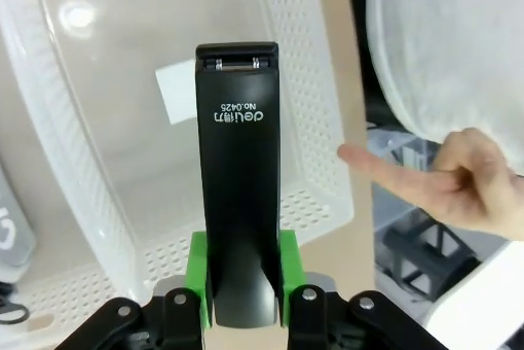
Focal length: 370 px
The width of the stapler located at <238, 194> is 0.028 meters.
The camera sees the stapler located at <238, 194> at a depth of 0.134 meters.
